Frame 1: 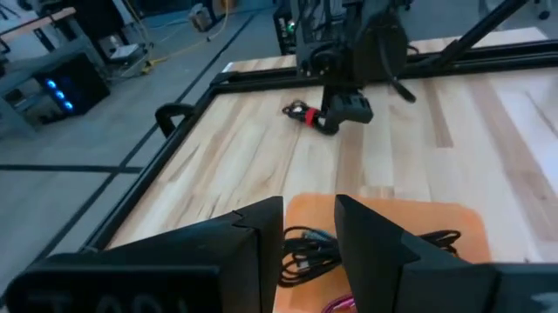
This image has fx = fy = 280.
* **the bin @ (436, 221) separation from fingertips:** 9 inches
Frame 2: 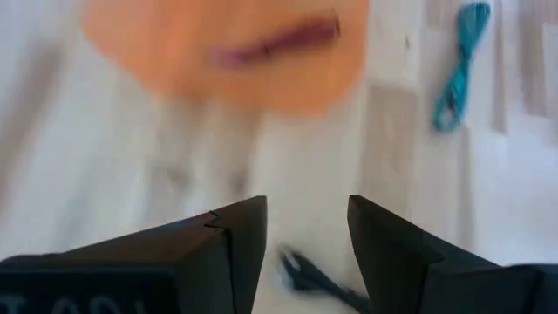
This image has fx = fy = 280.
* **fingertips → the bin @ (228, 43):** 8 inches
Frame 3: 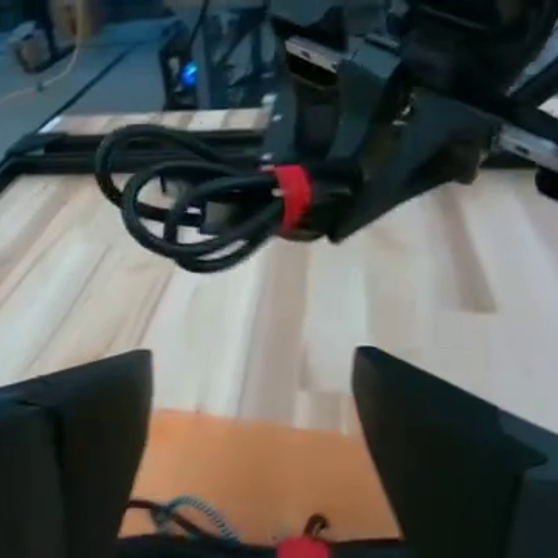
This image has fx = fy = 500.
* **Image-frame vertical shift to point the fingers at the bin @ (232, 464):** down
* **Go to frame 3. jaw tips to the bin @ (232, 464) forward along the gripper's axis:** 5 inches
